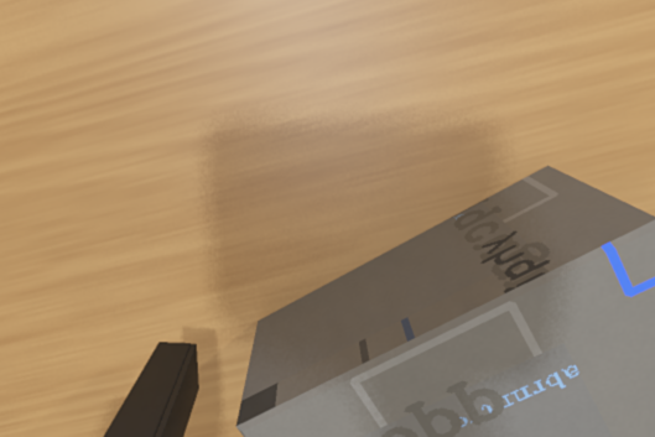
I'm trying to aim at the point at (254,115) — tell me the sideways and up/down shift.
Correction is 0.042 meters left and 0.047 meters up.
In this image, is the box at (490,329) less than 0.055 meters from the tips of the fingers?
yes
What is the Euclidean distance from the gripper fingertips to the point at (84,230)?
The fingertips are 0.083 meters from the point at (84,230).
In this picture, the point at (233,125) is left of the gripper or right?
Easy: left.
In the direction the gripper is pointing, how far off is the point at (233,125)?
0.017 meters forward.
Going 0.04 meters along the direction the fingers point: short of the point at (254,115) still?
no
